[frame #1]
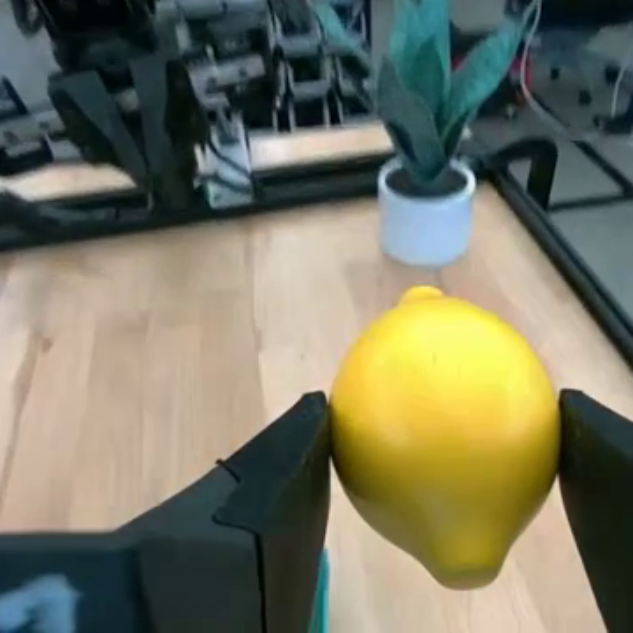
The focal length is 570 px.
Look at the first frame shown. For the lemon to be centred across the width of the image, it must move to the left.
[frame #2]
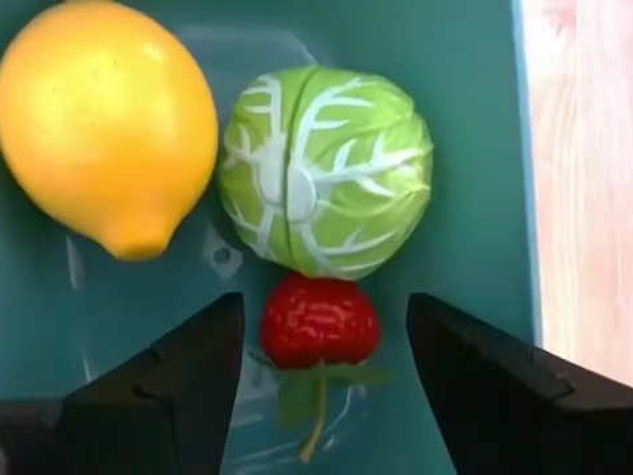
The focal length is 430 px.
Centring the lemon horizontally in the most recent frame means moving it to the right.
